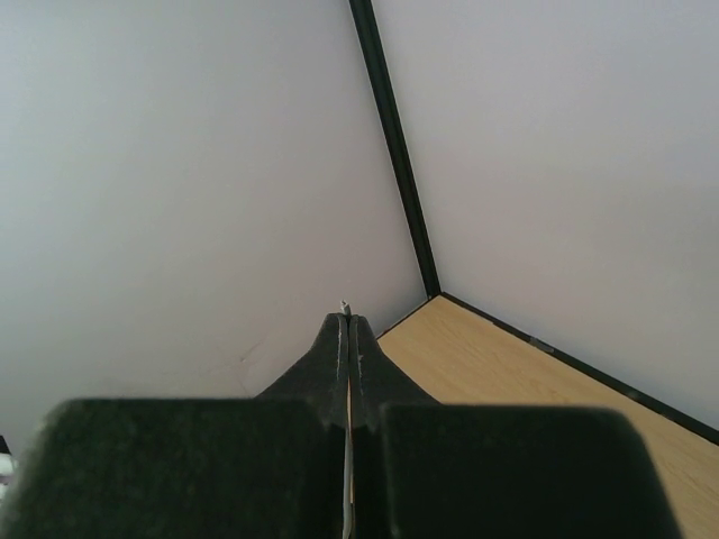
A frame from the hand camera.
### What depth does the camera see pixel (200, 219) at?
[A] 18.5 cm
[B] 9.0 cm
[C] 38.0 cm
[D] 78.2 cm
D

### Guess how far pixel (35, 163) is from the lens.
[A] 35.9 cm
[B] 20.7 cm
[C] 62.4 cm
C

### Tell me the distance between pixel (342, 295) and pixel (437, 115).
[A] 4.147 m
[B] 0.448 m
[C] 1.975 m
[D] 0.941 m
B

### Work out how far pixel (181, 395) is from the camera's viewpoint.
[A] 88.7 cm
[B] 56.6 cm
A

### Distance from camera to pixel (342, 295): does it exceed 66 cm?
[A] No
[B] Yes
B

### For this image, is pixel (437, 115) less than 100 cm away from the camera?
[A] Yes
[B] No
A

